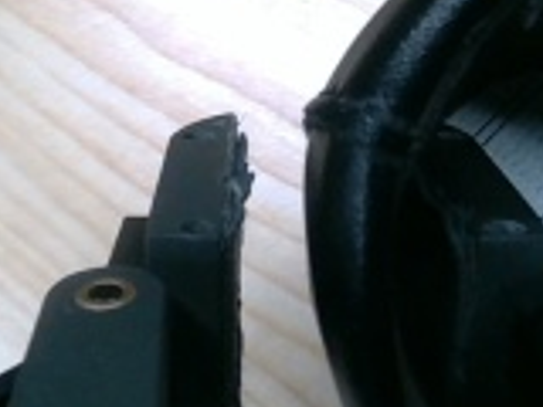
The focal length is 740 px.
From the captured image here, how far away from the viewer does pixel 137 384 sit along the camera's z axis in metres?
0.063

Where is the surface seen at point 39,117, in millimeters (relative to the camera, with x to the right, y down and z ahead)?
(-56, -21, 175)

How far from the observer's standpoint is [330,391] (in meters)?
0.146

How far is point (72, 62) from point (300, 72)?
0.057 m

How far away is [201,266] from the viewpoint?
3.10 inches

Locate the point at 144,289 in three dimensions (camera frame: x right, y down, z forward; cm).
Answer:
(-1.3, 0.9, 7.5)

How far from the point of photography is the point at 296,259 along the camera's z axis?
15.2 cm

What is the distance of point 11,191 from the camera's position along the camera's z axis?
173 mm

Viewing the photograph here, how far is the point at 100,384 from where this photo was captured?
6.3 cm

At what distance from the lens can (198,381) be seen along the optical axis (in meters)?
0.082

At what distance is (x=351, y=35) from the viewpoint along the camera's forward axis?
15.7cm

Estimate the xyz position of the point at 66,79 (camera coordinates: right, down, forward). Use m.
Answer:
(-0.049, -0.030, 0.174)

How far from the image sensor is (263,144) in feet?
0.519
